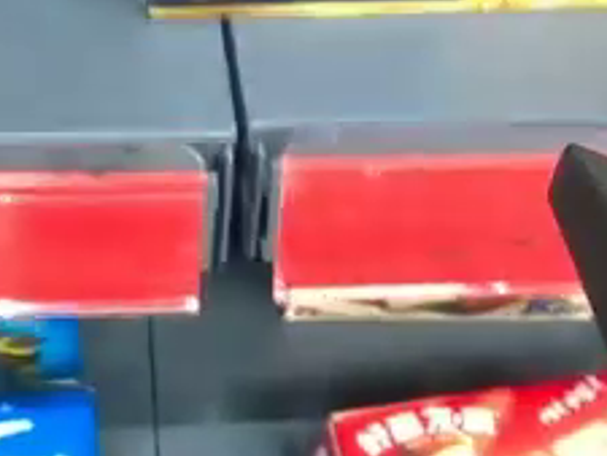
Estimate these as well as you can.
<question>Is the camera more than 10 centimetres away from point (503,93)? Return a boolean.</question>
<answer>true</answer>
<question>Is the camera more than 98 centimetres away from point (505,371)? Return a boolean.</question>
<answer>false</answer>
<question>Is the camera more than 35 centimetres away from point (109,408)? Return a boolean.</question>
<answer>true</answer>
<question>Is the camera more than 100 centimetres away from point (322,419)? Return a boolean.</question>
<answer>false</answer>
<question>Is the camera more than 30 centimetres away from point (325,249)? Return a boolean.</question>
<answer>false</answer>
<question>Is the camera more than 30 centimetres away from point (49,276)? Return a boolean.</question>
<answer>false</answer>
